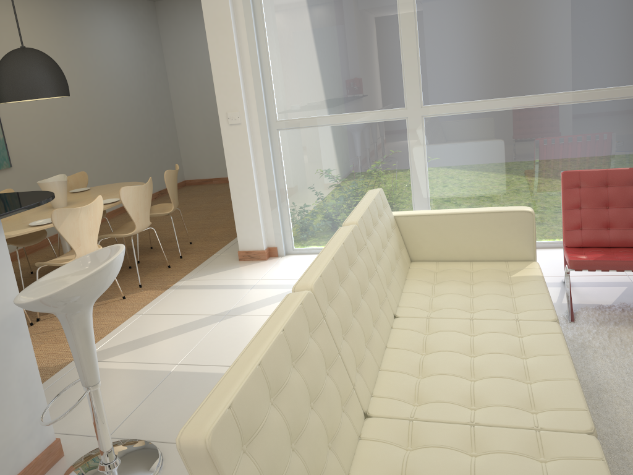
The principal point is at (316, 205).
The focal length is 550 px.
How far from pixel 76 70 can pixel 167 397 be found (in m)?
5.72

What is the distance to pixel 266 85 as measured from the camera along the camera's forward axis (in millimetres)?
4888

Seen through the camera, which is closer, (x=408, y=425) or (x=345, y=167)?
(x=408, y=425)

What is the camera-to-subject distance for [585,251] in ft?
11.6

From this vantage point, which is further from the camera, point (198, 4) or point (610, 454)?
point (198, 4)

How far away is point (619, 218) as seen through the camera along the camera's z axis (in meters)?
3.51

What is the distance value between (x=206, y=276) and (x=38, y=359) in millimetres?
1573

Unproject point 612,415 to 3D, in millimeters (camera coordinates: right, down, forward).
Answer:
(1302, 926, 2405)

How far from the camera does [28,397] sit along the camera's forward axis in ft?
7.96

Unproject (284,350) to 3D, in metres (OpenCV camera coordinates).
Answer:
(-0.09, 0.40, 1.51)

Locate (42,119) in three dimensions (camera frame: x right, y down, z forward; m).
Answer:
(-3.36, -1.06, 6.72)

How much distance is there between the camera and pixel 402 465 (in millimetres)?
1638

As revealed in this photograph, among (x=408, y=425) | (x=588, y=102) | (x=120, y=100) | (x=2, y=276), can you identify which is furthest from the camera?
(x=120, y=100)

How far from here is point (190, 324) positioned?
3.91 m

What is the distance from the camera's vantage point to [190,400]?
9.65ft

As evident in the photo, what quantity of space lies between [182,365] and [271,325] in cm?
199

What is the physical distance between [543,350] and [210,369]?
1.90 metres

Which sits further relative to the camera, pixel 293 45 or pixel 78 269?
pixel 293 45

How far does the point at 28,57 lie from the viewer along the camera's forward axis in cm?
463

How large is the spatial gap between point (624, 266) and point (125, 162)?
7008mm

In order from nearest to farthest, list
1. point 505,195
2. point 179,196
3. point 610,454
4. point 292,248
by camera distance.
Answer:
point 610,454
point 505,195
point 292,248
point 179,196

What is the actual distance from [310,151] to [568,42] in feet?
7.38

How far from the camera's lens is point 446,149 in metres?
4.63
